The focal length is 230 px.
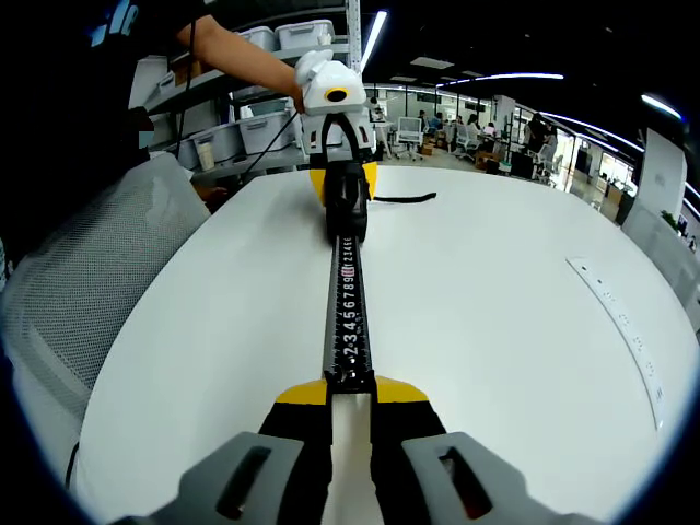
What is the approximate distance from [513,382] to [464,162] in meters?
5.079

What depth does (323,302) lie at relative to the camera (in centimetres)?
19.2

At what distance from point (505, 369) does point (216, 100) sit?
290.9cm

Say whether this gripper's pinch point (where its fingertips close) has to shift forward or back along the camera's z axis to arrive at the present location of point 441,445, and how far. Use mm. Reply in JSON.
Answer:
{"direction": "back", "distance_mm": 76}

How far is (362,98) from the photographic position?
22.1cm

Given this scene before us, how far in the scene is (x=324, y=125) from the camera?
0.259 meters

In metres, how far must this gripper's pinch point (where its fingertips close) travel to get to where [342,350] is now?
0.019

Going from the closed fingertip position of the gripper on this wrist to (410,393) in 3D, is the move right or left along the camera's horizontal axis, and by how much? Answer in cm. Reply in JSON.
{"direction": "right", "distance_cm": 1.9}

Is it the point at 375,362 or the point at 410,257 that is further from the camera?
the point at 410,257

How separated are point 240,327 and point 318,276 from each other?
0.088 metres

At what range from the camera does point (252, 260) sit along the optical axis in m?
0.245

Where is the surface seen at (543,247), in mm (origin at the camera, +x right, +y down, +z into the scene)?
(276, -33, 254)

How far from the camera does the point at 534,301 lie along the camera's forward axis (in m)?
0.178

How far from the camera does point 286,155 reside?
1015mm

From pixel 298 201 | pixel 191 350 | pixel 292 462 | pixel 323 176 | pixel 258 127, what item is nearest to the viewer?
pixel 292 462

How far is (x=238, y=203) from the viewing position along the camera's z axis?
0.405 m

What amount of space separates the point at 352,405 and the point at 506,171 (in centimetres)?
496.6

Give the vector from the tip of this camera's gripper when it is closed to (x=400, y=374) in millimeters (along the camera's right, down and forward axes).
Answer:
(27, 6, 13)

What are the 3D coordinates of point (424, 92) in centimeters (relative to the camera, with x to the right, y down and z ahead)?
(187.7, -470.6, 457.5)

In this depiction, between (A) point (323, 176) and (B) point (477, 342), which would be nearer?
(B) point (477, 342)

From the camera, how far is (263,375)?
0.451 ft

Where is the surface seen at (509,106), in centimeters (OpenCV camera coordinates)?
(391.6, -413.2, 372.4)

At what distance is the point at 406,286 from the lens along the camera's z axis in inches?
8.06

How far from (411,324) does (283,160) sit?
3.491ft

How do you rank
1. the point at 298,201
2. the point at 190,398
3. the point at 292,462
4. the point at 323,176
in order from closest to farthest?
the point at 292,462 → the point at 190,398 → the point at 323,176 → the point at 298,201

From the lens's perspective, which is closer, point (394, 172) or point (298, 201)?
point (298, 201)

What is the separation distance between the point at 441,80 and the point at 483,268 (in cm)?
675.4
